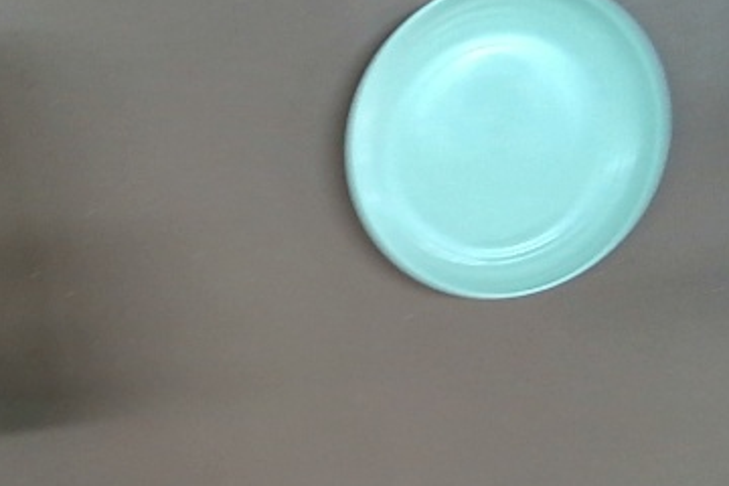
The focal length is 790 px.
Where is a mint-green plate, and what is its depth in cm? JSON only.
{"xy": [509, 130], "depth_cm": 50.3}
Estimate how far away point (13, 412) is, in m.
0.58
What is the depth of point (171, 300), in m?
0.55
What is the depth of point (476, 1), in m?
0.47
